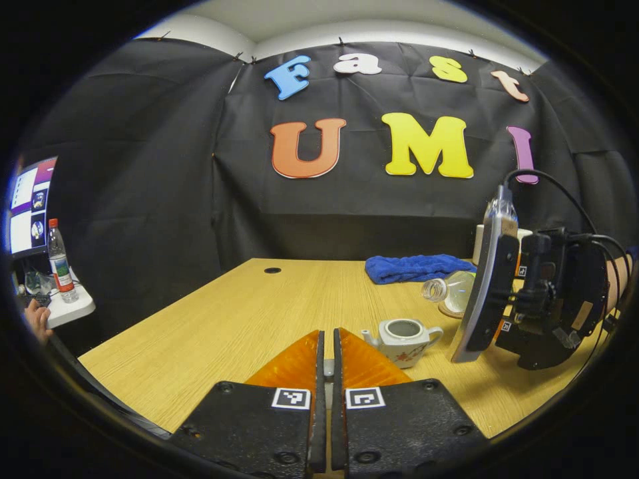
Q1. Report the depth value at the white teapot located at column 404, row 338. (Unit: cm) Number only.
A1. 18.8

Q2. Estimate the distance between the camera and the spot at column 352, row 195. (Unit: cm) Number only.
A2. 71.2

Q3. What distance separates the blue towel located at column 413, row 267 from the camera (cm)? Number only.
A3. 54.4

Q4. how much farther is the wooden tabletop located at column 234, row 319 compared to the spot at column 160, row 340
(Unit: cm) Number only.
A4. 10.1

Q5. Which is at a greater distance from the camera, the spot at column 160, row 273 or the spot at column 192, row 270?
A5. spot at column 192, row 270

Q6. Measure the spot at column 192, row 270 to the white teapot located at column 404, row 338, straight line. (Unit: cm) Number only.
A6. 78.1

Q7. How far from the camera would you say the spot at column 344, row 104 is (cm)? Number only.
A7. 71.2

